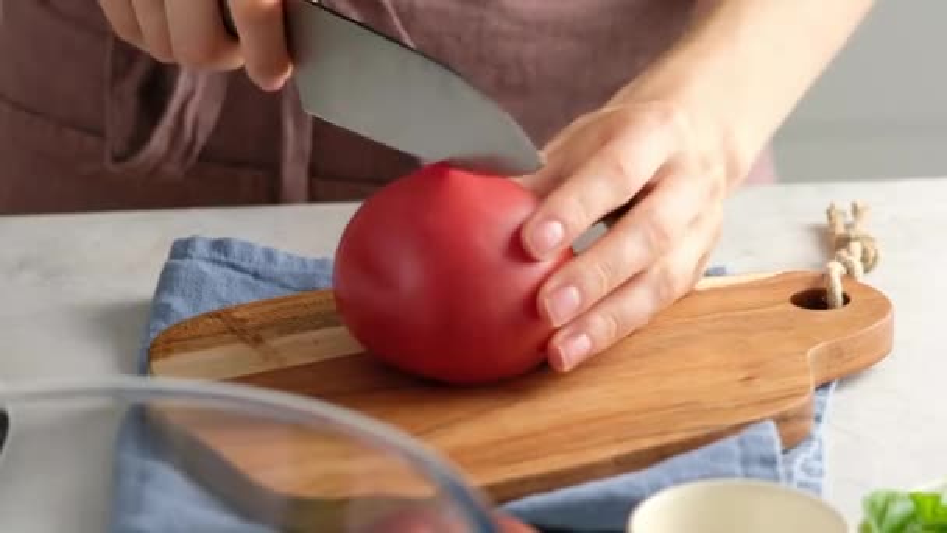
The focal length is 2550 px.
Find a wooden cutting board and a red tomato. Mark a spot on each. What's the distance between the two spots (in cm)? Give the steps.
Wooden cutting board: pixel (549, 409), depth ≈ 101.8 cm
Red tomato: pixel (446, 276), depth ≈ 102.0 cm
Offset across the image ≈ 6.7 cm
Depth offset = 102.0 - 101.8 = 0.2 cm
Straight-line distance = √(offset across the image² + depth offset²) = √(6.7² + 0.2²) = 6.7 cm
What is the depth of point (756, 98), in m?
1.183
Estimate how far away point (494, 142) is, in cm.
102.7
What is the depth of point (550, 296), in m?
1.027
